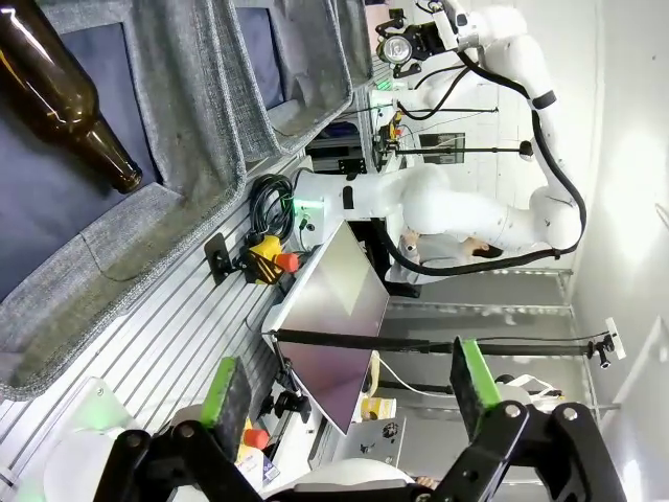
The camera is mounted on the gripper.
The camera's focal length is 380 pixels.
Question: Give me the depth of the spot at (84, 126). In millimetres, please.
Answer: Close to 207 mm.

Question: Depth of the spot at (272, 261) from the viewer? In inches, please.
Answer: Estimated at 28.9 in.

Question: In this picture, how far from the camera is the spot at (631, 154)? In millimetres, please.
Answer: Depth: 2165 mm.

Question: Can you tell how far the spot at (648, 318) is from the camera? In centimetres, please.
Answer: 195.6 cm or so.

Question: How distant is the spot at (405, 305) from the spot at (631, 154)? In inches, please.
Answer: Just about 99.2 in.

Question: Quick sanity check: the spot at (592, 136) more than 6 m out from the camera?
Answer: no

